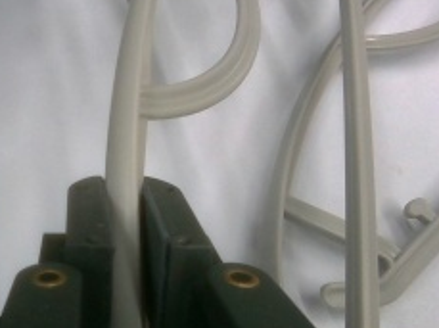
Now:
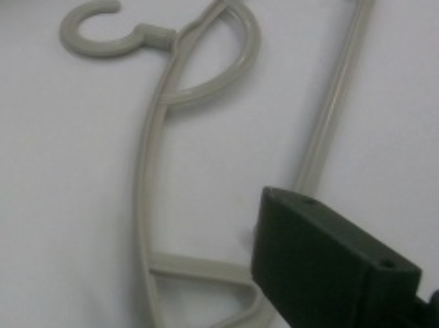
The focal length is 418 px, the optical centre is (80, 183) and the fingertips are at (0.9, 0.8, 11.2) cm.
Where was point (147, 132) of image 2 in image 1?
[318, 76]
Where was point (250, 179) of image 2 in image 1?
[419, 154]
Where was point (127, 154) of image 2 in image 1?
[288, 91]
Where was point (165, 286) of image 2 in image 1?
[288, 231]
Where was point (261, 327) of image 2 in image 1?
[386, 298]
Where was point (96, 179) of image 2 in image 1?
[249, 108]
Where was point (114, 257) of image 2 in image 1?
[247, 189]
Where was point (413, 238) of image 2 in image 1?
out of view
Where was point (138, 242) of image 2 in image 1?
[279, 183]
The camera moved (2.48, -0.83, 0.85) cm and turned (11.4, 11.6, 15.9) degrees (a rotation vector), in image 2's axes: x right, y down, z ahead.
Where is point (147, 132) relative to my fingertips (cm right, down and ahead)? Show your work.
Same point in image 1: (318, 76)
Lens distortion: small
With the camera's turn undone = (318, 76) rotated by (-11.4, -11.6, -15.9) degrees = (188, 123)
Shift in x = 188 - 147 = 41 px
Pixels from centre = 188 - 80 = 108 px
Depth = (focal length · move right - pixels from centre · move ahead) / shift = (418 · 2.48 - 108 · 0.85) / 41 = (1036.64 - 91.8) / 41 = 944.84 / 41 = 23.0 cm
Right of the camera = (x - centre x) · depth / focal length = (147 - 80) · 23.0 / 418 = 3.7 cm
Down from the camera = (y - centre y) · depth / focal length = (132 - 183) · 23.0 / 418 = -2.8 cm
From the fingertips = (right, down, depth) - fingertips = (3.7, -2.8, 23.0) - (0.9, 0.8, 11.2) = (2.8, -3.6, 11.8) cm
Is that point where the fingertips would close? no
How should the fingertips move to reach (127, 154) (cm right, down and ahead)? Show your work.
Same point in image 1: (288, 91)
Lens distortion: small
With the camera's turn undone = (288, 91) rotated by (-11.4, -11.6, -15.9) degrees = (169, 141)
Shift in x = 169 - 127 = 42 px
Pixels from centre = 169 - 80 = 89 px
Depth = (focal length · move right - pixels from centre · move ahead) / shift = (418 · 2.48 - 89 · 0.85) / 42 = (1036.64 - 75.65) / 42 = 960.99 / 42 = 22.9 cm
Right of the camera = (x - centre x) · depth / focal length = (127 - 80) · 22.9 / 418 = 2.6 cm
Down from the camera = (y - centre y) · depth / focal length = (154 - 183) · 22.9 / 418 = -1.6 cm
From the fingertips = (right, down, depth) - fingertips = (2.6, -1.6, 22.9) - (0.9, 0.8, 11.2) = (1.7, -2.4, 11.7) cm
Is that point where the fingertips would close? no
